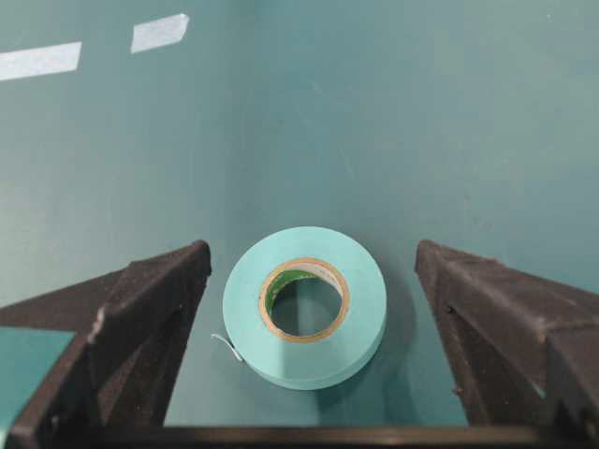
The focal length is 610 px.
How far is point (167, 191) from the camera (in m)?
0.24
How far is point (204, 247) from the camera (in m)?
0.15
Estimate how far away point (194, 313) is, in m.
0.14
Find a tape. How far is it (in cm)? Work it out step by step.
Position in the image: (316, 360)
Endpoints: (223, 308), (386, 308)
Span in pixels = 386 - 223 = 163 px
True span ≈ 5.2 cm
Distance = focal length × true span / span in pixels = 610 × 5.2 / 163 = 19.5 cm
